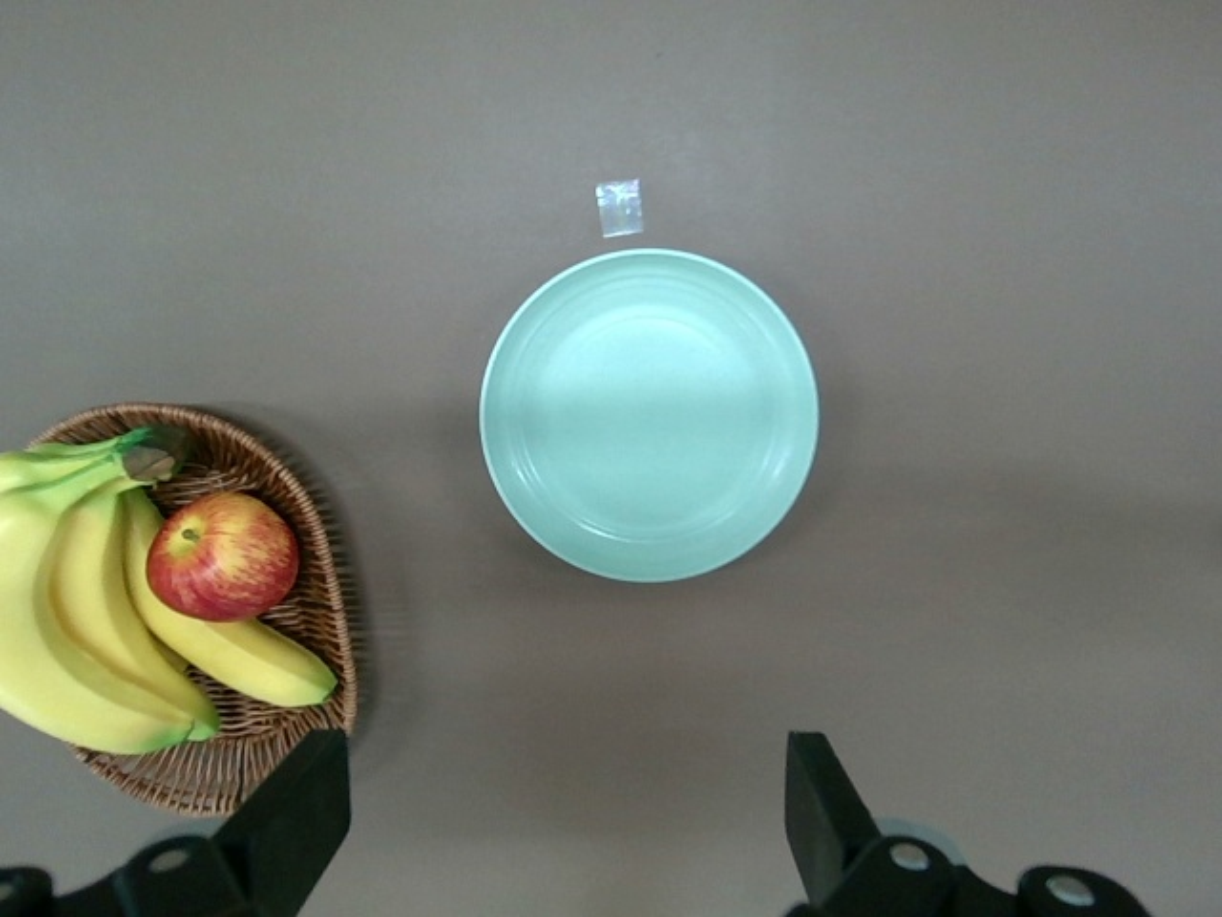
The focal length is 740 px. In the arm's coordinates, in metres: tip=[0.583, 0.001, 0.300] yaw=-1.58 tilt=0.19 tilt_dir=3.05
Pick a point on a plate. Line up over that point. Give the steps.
Plate: pixel (652, 396)
Spot straight below the gripper: (606, 436)
Error right in the image ~ 0.028 m
Error up in the image ~ 0.024 m
Image right, in the arm's axes = (cos(yaw), sin(yaw)) = (cos(-1.58), sin(-1.58)) = (-0.009, -1.000)
Image up, in the arm's axes = (-sin(yaw), cos(yaw)) = (1.000, -0.009)
Move = error right * image right + error up * image up = 0.028 * (-0.009, -1.000) + 0.024 * (1.000, -0.009) = (0.024, -0.028) m
New position = tip + move = (0.583, 0.001) + (0.024, -0.028) = (0.607, -0.027) m
Distance to move = sqrt(0.024**2 + (-0.028)**2) = 0.037 m
Lined up before moving (within 0.02 m)? 0.037 >= 0.02, so no
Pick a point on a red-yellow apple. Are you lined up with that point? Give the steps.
Red-yellow apple: pixel (222, 554)
Spot straight below the gripper: (606, 436)
Error right in the image ~ -0.210 m
Error up in the image ~ -0.047 m
Image right, in the arm's axes = (cos(yaw), sin(yaw)) = (cos(-1.58), sin(-1.58)) = (-0.009, -1.000)
Image up, in the arm's axes = (-sin(yaw), cos(yaw)) = (1.000, -0.009)
Move = error right * image right + error up * image up = -0.210 * (-0.009, -1.000) + (-0.047) * (1.000, -0.009) = (-0.045, 0.210) m
New position = tip + move = (0.583, 0.001) + (-0.045, 0.210) = (0.538, 0.211) m
Distance to move = sqrt((-0.045)**2 + 0.210**2) = 0.215 m
Lined up (within 0.02 m)? 0.215 >= 0.02, so no
